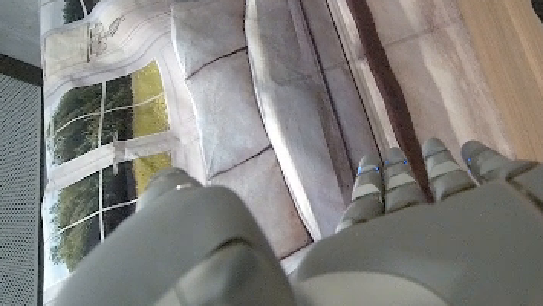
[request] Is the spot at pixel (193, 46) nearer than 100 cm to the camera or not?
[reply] yes
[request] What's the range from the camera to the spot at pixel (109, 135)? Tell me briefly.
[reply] About 73.7 cm from the camera.
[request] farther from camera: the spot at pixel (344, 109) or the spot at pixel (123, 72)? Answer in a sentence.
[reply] The spot at pixel (123, 72) is further.
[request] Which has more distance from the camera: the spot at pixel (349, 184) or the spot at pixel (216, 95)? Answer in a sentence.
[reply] The spot at pixel (216, 95) is further away.
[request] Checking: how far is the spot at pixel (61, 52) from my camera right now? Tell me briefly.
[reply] 86.8 cm from the camera.
